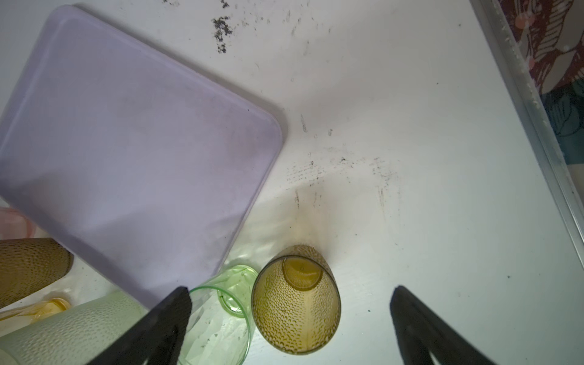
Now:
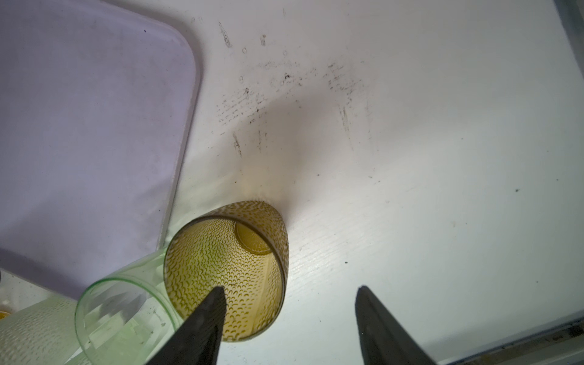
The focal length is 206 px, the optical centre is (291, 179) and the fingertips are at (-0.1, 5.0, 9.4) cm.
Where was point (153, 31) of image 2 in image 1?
[253, 111]
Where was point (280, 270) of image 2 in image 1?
[339, 304]
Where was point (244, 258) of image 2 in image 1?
[288, 290]
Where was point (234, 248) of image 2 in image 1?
[281, 280]
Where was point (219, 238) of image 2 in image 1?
[275, 269]
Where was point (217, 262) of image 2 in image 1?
[272, 290]
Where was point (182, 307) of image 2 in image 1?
[258, 320]
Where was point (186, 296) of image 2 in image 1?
[259, 311]
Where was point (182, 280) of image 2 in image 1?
[258, 298]
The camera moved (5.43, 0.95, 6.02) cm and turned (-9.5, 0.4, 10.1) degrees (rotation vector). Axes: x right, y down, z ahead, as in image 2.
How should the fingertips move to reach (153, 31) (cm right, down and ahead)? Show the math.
In image 1: (253, 111)
Lens distortion: small
With the camera's turn undone = (253, 111) rotated by (9.5, -0.4, -10.1) degrees = (234, 79)
Parallax in x = 234 - 153 = 81 px
Pixels from centre = 234 - 291 = -57 px
Depth = (focal length * move right - pixels from centre * move ahead) / parallax = (206 * 5.43 - (-57) * 6.02) / 81 = (1118.58 - (-343.14)) / 81 = 1461.72 / 81 = 18.0 cm
Right of the camera ~ -12.2 cm
Down from the camera ~ -12.2 cm
From the fingertips = (right, down, depth) - fingertips = (-12.2, -12.2, 18.0) - (-0.1, 5.0, 9.4) = (-12.1, -17.2, 8.6) cm
If I closed now, would that point be between the fingertips? no
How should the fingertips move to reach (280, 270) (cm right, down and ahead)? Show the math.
In image 1: (339, 304)
Lens distortion: small
With the camera's turn undone = (339, 304) rotated by (9.5, -0.4, -10.1) degrees = (351, 252)
Parallax in x = 351 - 280 = 71 px
Pixels from centre = 351 - 291 = 60 px
Depth = (focal length * move right - pixels from centre * move ahead) / parallax = (206 * 5.43 - 60 * 6.02) / 71 = (1118.58 - 361.2) / 71 = 757.38 / 71 = 10.7 cm
Right of the camera ~ -0.5 cm
Down from the camera ~ 4.5 cm
From the fingertips = (right, down, depth) - fingertips = (-0.5, 4.5, 10.7) - (-0.1, 5.0, 9.4) = (-0.4, -0.5, 1.3) cm
If I closed now, would that point be between the fingertips? maybe
